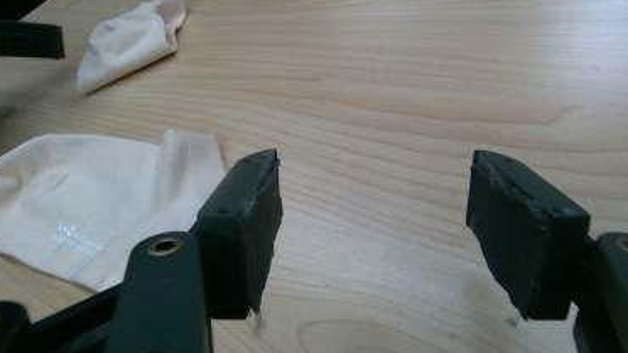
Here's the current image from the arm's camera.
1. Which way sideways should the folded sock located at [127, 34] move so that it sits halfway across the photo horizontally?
Right
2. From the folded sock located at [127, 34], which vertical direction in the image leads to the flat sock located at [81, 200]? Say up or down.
Down
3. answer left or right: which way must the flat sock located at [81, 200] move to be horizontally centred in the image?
Right
